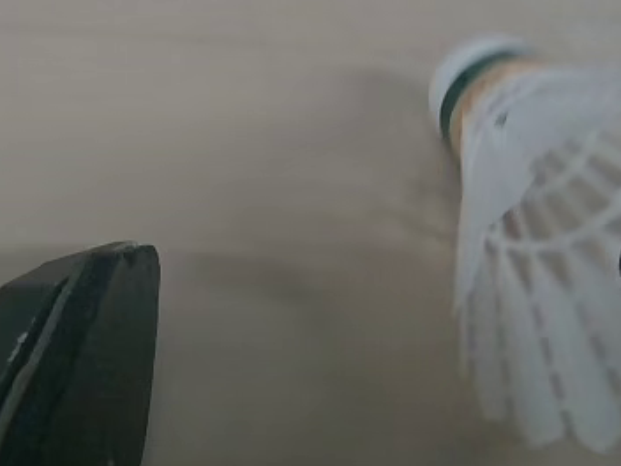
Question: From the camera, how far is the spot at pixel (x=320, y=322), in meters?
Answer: 0.110

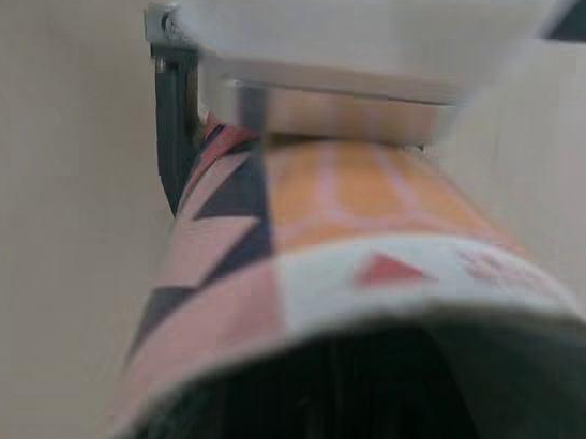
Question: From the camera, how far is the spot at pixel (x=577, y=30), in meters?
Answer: 0.067

